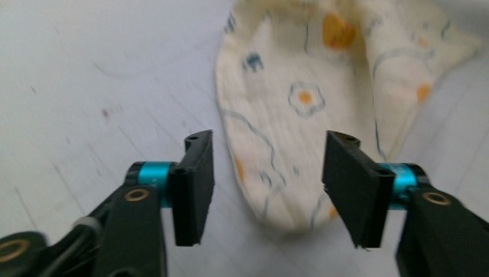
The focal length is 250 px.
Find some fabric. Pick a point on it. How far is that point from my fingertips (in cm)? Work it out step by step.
Where the fingertips would meet: pixel (266, 155), depth ≈ 11.4 cm
Fabric: pixel (331, 65), depth ≈ 20.1 cm
Forward = object depth - fingertip depth = 20.1 - 11.4 = 8.7 cm
Right of the fingertips ≈ 6.0 cm
Down from the fingertips ≈ -6.6 cm
Straight-line distance = sqrt(forward^2 + right^2 + down^2) = sqrt(8.7^2 + 6.0^2 + (-6.6)^2) = 12.5 cm
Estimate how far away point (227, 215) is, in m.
0.130
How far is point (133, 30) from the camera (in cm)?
21.5
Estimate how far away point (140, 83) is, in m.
0.180
